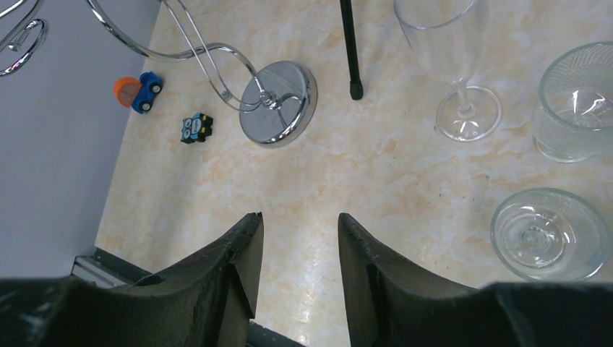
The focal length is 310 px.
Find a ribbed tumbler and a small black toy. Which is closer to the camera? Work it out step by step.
Ribbed tumbler: at (579, 108), depth ~ 26.3 cm
Small black toy: at (195, 128), depth ~ 59.5 cm
Depths: 26.3 < 59.5
Closer to the camera: ribbed tumbler
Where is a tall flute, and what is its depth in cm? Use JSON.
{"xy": [451, 43], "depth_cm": 20.0}
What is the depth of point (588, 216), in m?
0.290
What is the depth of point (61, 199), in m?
0.721
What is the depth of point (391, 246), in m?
0.380
